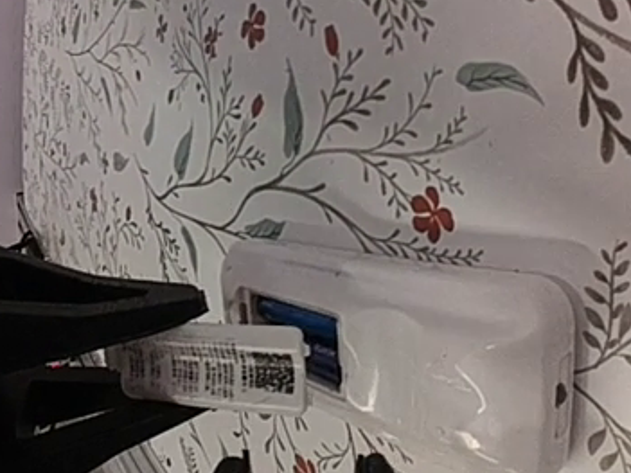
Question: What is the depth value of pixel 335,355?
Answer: around 161 mm

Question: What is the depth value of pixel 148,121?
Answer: around 312 mm

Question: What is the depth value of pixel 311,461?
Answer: around 219 mm

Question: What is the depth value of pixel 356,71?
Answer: around 170 mm

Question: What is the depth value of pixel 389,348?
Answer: around 141 mm

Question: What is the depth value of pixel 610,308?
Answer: around 115 mm

